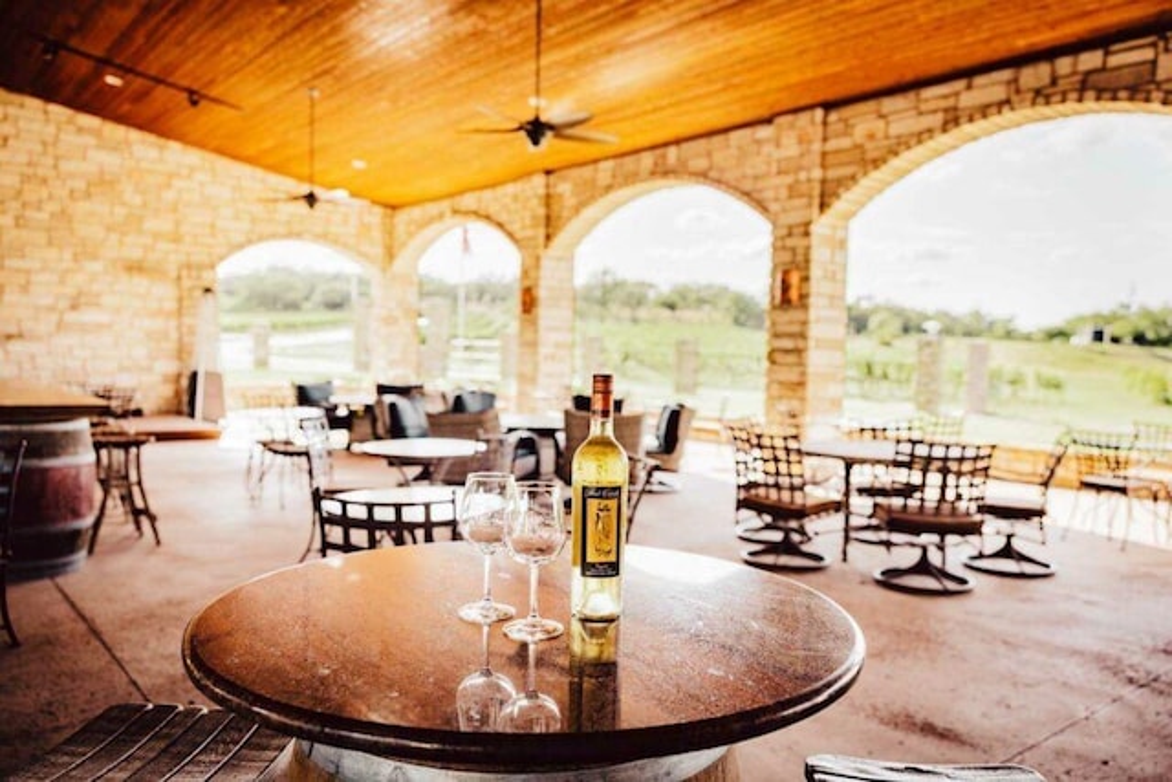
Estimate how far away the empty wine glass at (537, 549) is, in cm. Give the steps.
Opposite edges: (537, 481), (533, 642)
Actual size ≈ 24.2 cm
Size in the image = √((537 - 533)² + (642 - 481)²) = 161 px
Focal length ≈ 840 px
Distance = focal length · actual size / size in the image = 840 · 24.2 / 161 = 126.3 cm
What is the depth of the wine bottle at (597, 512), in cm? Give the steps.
Opposite edges: (600, 373), (600, 622)
Actual size ≈ 38.6 cm
Size in the image = 622 - 373 = 249 px
Distance = focal length · actual size / size in the image = 840 · 38.6 / 249 = 130.2 cm
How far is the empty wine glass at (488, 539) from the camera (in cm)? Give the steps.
Opposite edges: (486, 472), (485, 625)
Actual size ≈ 23.7 cm
Size in the image = √((486 - 485)² + (625 - 472)²) = 153 px
Distance = focal length · actual size / size in the image = 840 · 23.7 / 153 = 130.1 cm
